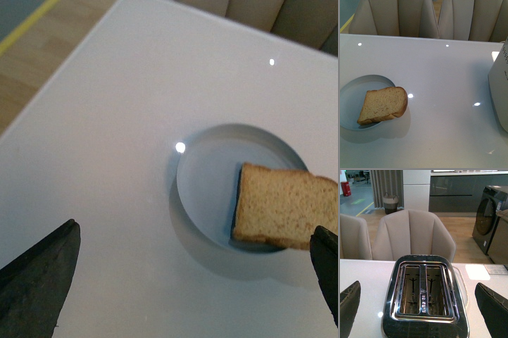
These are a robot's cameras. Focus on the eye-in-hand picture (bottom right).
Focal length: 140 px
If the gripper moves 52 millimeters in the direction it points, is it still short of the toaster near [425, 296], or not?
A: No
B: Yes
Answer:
B
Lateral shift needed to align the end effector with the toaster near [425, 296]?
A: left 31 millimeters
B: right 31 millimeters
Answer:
B
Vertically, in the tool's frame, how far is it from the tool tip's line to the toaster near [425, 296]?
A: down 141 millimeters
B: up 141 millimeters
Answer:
A
